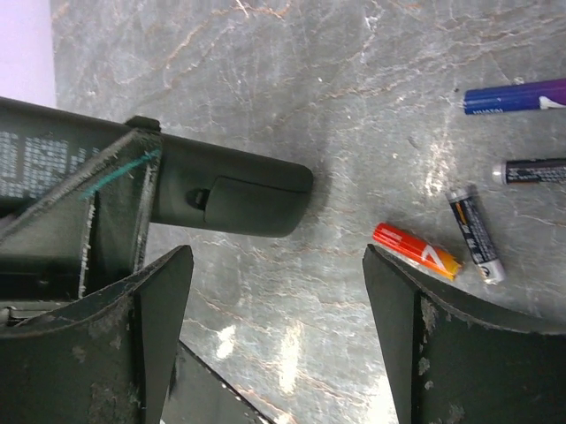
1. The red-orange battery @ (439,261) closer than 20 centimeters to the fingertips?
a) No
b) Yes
b
